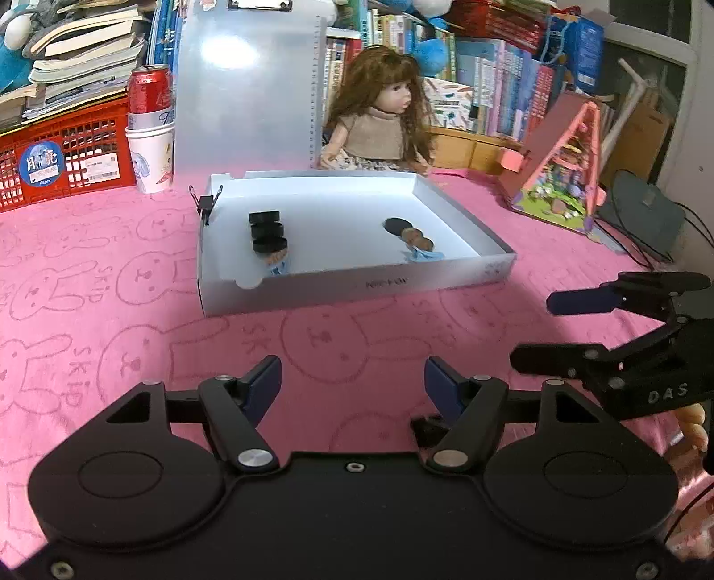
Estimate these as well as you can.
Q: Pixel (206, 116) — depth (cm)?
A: approximately 39.7 cm
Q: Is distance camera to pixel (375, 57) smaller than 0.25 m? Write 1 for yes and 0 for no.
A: 0
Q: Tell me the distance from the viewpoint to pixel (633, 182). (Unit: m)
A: approximately 0.563 m
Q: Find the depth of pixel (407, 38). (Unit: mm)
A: approximately 509 mm
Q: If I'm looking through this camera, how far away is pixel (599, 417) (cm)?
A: approximately 6.3 cm
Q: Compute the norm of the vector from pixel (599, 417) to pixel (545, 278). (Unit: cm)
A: approximately 34.4 cm
